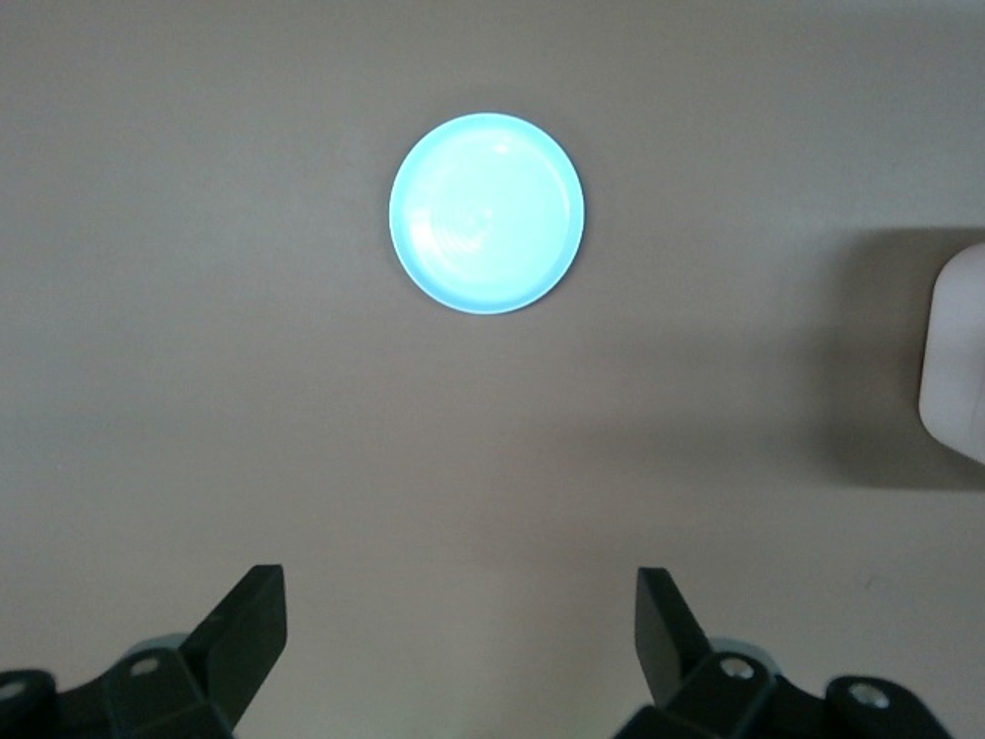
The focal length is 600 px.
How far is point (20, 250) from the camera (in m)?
0.615
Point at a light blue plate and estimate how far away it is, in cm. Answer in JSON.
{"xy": [487, 200], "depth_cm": 57.5}
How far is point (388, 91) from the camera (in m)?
0.571
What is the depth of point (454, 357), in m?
0.608
